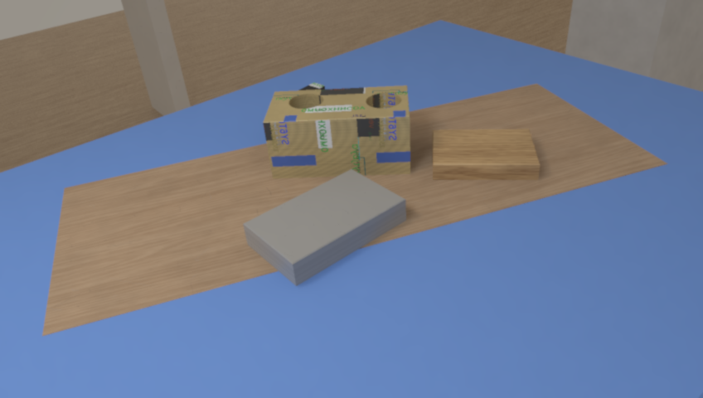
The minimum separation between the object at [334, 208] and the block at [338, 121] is 2.3 cm.
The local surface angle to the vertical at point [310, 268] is 0 deg.
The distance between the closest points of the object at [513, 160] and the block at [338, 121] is 2.0 cm.
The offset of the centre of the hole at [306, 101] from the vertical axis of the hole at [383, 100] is 7.2 cm.
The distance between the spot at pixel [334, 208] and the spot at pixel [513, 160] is 16.8 cm.
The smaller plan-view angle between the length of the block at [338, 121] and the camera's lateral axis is 3 deg.
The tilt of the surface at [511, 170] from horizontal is 90 deg.
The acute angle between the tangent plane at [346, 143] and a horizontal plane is 90 deg.
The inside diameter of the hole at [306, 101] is 3.3 cm.
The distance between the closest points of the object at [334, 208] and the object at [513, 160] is 6.0 cm.
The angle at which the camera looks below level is 34 deg.
